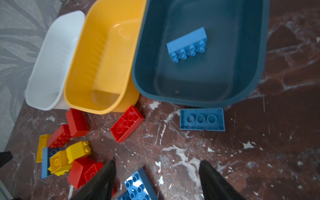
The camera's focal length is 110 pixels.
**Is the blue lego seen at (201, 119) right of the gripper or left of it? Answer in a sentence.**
To line up with the blue lego seen at (201, 119), the gripper must shift right.

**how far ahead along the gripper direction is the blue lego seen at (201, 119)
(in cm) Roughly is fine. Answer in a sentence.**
In the pointing direction, the distance still to close between the jaws and the blue lego seen at (201, 119) is 9 centimeters.

